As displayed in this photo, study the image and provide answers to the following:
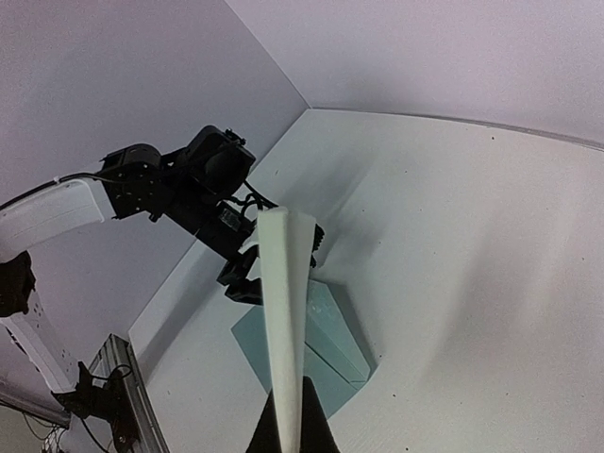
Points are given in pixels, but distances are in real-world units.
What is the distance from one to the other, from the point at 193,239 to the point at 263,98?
36.3cm

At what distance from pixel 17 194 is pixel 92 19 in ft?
1.21

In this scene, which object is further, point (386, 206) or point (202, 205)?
point (386, 206)

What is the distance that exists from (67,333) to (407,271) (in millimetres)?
727

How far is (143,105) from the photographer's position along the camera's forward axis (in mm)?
570

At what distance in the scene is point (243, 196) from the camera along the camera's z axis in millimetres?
704

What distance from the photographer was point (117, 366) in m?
0.59

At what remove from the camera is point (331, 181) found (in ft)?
1.83

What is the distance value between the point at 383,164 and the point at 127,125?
0.49m

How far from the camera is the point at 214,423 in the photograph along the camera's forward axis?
1.314 ft

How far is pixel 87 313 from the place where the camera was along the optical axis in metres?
0.62

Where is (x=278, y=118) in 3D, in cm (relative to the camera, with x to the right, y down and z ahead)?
(-4.0, -26.1, 75.2)

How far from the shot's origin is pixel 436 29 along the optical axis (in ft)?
1.18

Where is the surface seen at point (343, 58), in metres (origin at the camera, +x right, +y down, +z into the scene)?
(0.089, -0.316, 0.547)

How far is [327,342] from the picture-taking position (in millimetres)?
384

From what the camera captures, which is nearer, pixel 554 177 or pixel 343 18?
pixel 554 177

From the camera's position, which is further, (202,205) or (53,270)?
(53,270)
